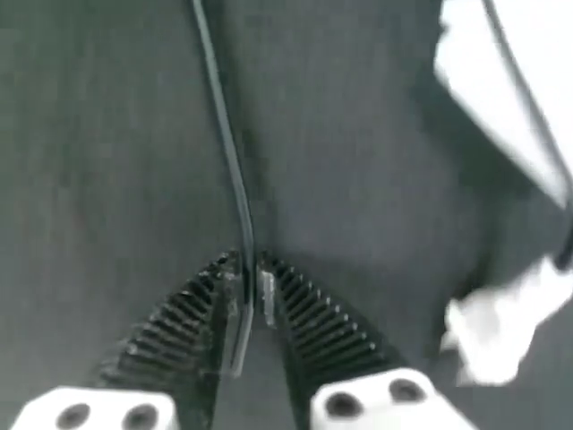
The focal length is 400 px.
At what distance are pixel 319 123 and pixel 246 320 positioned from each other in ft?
0.24

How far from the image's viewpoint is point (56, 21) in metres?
0.12

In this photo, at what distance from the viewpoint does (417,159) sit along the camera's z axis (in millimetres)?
126

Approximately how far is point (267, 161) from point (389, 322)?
0.08 meters

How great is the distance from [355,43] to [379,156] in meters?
0.03

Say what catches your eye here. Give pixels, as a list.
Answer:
- thin black cord (226, 135)

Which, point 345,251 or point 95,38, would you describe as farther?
point 345,251

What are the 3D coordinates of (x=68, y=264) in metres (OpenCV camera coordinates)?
(-0.086, 0.019, 0.155)

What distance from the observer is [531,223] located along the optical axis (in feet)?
0.44

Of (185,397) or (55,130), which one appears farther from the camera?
(55,130)

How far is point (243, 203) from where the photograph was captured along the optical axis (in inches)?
5.41

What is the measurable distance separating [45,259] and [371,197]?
12.5cm

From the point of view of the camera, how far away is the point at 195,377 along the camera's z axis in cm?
8.7

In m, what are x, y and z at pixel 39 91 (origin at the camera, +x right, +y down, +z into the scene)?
(-0.080, -0.039, 0.127)

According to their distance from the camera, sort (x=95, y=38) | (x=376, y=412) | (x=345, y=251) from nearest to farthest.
(x=376, y=412) < (x=95, y=38) < (x=345, y=251)

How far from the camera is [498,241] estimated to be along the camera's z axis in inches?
5.39

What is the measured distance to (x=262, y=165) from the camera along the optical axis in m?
0.13

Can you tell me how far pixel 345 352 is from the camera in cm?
9.1
